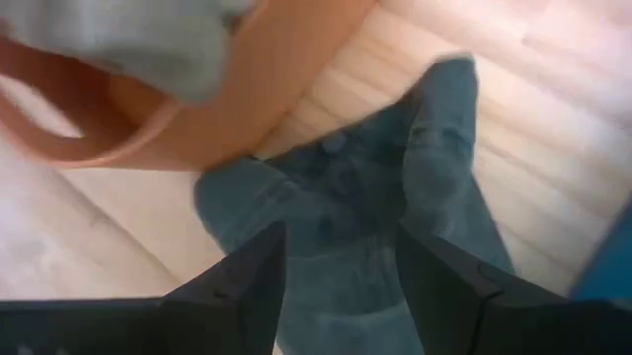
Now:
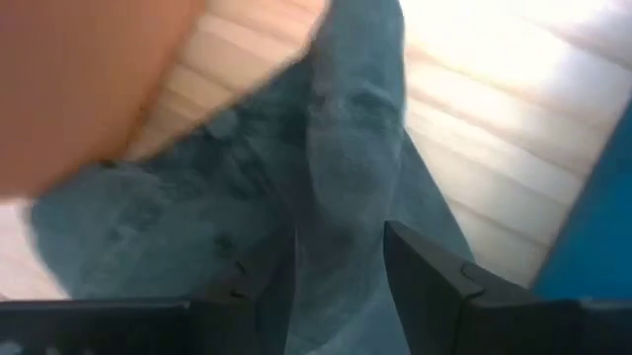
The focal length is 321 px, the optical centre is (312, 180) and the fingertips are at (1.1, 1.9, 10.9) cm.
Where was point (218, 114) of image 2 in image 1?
[331, 136]
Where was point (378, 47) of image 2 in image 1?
[461, 102]
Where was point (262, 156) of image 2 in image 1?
[357, 169]
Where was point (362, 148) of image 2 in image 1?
[447, 165]
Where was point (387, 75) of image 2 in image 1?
[465, 121]
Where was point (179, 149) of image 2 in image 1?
[298, 156]
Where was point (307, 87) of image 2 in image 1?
[399, 123]
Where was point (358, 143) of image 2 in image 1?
[447, 159]
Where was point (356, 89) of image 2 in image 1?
[447, 126]
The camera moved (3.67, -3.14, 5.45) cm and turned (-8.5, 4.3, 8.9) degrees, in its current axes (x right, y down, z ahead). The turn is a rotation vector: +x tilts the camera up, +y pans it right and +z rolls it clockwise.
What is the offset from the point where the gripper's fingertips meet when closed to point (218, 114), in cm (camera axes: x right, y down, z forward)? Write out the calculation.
Match in image 1: (331, 136)
Lens distortion: small
With the camera's turn undone = (331, 136) rotated by (8.5, -4.3, -8.9) degrees = (296, 86)
Parallax in x = 296 - 218 = 78 px
Pixels from centre = 296 - 312 = -16 px
Depth = (focal length × move right - pixels from centre × move ahead) / parallax = (321 × 3.67 - (-16) × 5.45) / 78 = (1178.07 - (-87.2)) / 78 = 1265.27 / 78 = 16.2 cm
Right of the camera = (x - centre x) × depth / focal length = (218 - 312) × 16.2 / 321 = -4.7 cm
Down from the camera = (y - centre y) × depth / focal length = (114 - 180) × 16.2 / 321 = -3.3 cm
Offset = (right, down, depth) - fingertips = (-4.7, -3.3, 16.2) - (1.1, 1.9, 10.9) = (-5.8, -5.2, 5.3) cm
Between the fingers? no
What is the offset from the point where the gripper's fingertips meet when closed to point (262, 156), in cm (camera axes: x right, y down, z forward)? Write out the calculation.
Match in image 1: (357, 169)
Lens distortion: small
With the camera's turn undone = (357, 169) rotated by (8.5, -4.3, -8.9) degrees = (327, 116)
Parallax in x = 327 - 262 = 65 px
Pixels from centre = 327 - 312 = 15 px
Depth = (focal length × move right - pixels from centre × move ahead) / parallax = (321 × 3.67 - 15 × 5.45) / 65 = (1178.07 - 81.75) / 65 = 1096.32 / 65 = 16.9 cm
Right of the camera = (x - centre x) × depth / focal length = (262 - 312) × 16.9 / 321 = -2.6 cm
Down from the camera = (y - centre y) × depth / focal length = (156 - 180) × 16.9 / 321 = -1.3 cm
Offset = (right, down, depth) - fingertips = (-2.6, -1.3, 16.9) - (1.1, 1.9, 10.9) = (-3.7, -3.2, 6.0) cm
Between the fingers? no
